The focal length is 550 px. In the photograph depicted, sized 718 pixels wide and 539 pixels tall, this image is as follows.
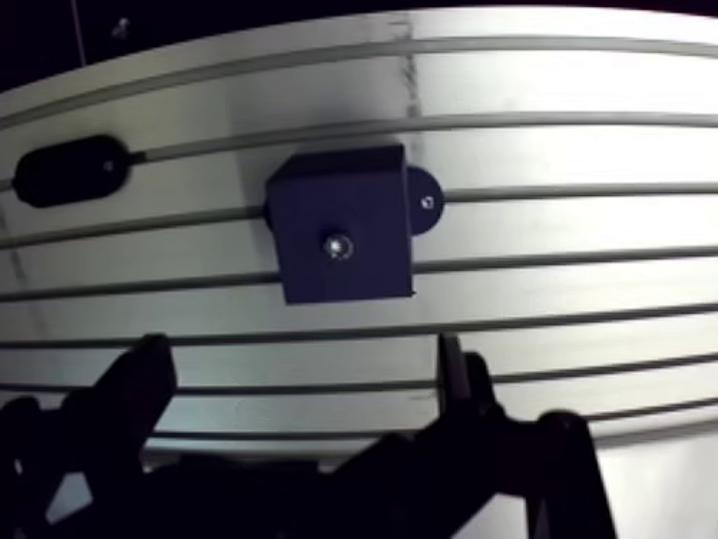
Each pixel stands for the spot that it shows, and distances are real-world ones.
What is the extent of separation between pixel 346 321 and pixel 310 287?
3.73 inches

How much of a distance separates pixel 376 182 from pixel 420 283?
0.388ft

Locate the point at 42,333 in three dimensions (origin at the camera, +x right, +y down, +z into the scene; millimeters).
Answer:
(-290, 55, 438)

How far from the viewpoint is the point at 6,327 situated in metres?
0.44

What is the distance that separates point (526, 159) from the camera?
34.2 centimetres

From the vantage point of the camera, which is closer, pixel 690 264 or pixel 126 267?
pixel 690 264

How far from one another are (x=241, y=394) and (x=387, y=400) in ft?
0.40

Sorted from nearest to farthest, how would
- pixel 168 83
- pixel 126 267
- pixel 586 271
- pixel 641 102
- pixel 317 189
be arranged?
pixel 317 189 → pixel 641 102 → pixel 168 83 → pixel 586 271 → pixel 126 267

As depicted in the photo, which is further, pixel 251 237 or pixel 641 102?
pixel 251 237

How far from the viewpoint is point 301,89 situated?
0.34m

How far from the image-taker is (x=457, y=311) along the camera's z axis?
0.39 meters

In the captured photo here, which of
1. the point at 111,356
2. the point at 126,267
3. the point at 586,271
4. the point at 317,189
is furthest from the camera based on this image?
the point at 111,356

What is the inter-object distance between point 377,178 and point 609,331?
230mm

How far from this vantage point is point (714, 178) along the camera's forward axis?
33.0 centimetres

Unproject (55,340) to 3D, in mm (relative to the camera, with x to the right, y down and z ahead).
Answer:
(-276, 62, 440)

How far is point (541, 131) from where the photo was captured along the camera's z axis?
333 millimetres

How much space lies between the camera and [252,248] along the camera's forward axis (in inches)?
15.23

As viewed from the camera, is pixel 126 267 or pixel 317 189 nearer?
pixel 317 189

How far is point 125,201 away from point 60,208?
0.205ft

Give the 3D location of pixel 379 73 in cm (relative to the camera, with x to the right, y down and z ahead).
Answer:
(1.1, -12.2, 32.9)

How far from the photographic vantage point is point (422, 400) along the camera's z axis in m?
0.43

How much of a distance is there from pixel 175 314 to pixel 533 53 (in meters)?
0.32

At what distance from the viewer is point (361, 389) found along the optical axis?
0.43m
